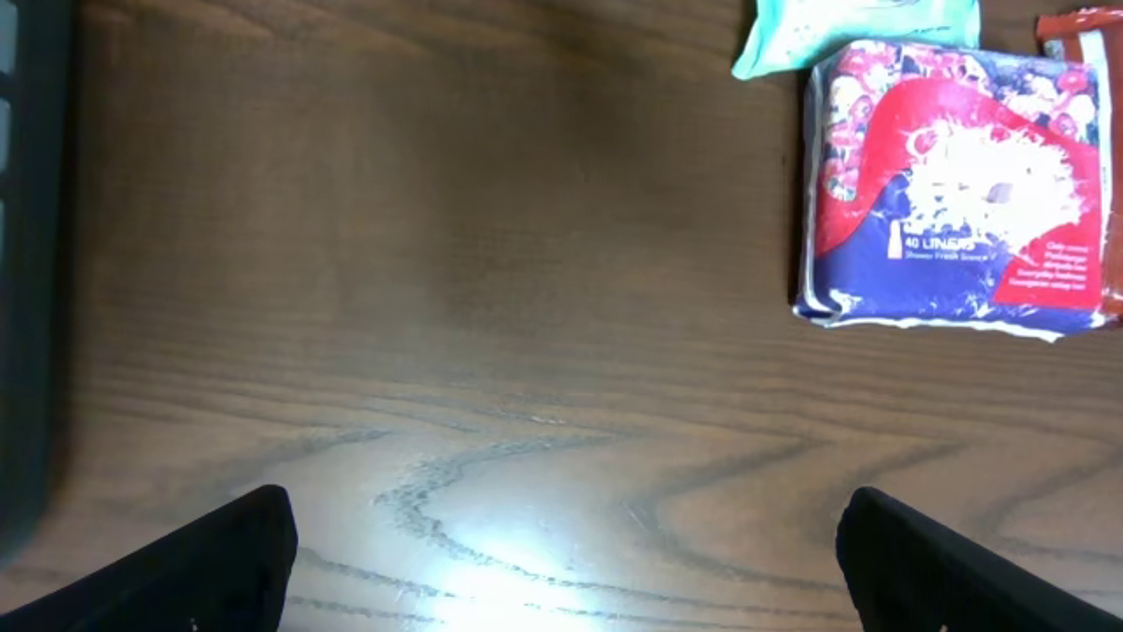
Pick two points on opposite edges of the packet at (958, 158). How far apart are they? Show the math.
Actual span ≈ 12.0 cm
Edges: (948, 326), (965, 49)
Span in pixels = √((965 - 948)² + (326 - 49)²) = 278 px
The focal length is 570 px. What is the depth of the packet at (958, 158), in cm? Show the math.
Depth = focal length · actual span / span in pixels = 570 · 12.0 / 278 = 24.6 cm
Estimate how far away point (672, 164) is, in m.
0.286
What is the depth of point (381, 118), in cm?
27.0
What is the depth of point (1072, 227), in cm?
24.6
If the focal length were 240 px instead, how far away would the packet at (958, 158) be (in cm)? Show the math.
Depth = focal length · actual span / span in pixels = 240 · 12.0 / 278 = 10.4 cm
